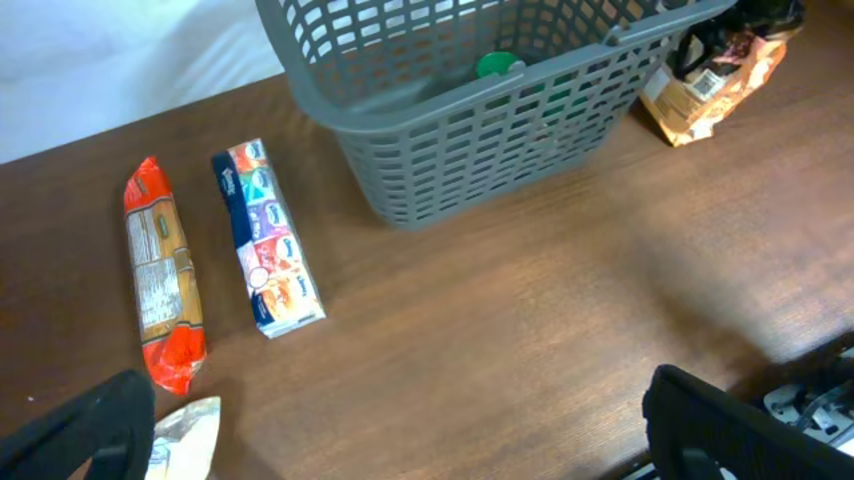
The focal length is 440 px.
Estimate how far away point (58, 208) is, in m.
0.626
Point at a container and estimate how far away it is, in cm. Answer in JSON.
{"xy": [482, 147], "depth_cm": 44.5}
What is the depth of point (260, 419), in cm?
49.6
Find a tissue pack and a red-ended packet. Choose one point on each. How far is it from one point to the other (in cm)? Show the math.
Tissue pack: at (267, 240), depth: about 53.5 cm
Red-ended packet: at (164, 272), depth: about 53.4 cm
Gap in the image plane: about 13.4 cm
Depth gap = 53.5 - 53.4 = 0.1 cm
Total distance = sqrt(gap in the image plane^2 + depth gap^2) = sqrt(13.4^2 + 0.1^2) = 13.4 cm
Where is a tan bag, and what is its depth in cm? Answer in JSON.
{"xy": [706, 87], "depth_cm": 57.4}
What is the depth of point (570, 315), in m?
0.542
